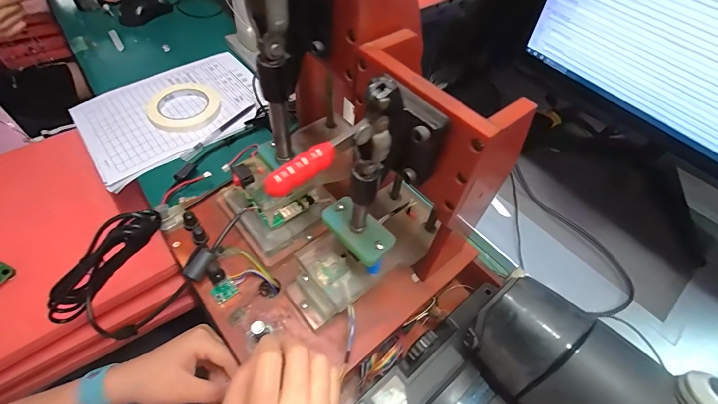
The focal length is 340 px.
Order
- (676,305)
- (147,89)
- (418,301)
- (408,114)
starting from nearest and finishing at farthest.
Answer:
(408,114)
(418,301)
(676,305)
(147,89)

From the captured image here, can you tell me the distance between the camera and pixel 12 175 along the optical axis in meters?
0.67

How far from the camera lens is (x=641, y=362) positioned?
0.25m

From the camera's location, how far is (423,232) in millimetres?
334

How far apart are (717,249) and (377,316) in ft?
1.57

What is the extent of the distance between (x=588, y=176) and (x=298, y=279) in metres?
0.52

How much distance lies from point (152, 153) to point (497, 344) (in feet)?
1.67

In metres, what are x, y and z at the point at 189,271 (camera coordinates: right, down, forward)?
(-0.158, 0.065, 0.322)

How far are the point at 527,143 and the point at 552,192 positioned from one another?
10.1cm

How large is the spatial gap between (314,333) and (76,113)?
553 mm

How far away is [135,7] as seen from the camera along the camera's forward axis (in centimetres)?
69.7

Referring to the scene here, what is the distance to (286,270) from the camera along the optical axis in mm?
347

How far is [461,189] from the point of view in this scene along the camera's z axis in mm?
218

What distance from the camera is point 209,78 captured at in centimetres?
62.2

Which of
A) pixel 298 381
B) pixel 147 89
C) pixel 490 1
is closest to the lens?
pixel 298 381

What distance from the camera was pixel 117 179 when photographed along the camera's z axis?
48.1 cm

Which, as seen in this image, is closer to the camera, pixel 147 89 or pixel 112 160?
pixel 112 160

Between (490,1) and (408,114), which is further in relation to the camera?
(490,1)

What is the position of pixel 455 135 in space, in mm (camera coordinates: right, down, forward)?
(56, -39, 201)

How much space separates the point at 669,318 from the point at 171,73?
2.683 feet

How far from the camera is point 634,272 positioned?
46.1 centimetres

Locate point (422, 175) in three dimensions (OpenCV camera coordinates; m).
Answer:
(0.041, -0.017, 0.223)

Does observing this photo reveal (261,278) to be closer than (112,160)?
Yes
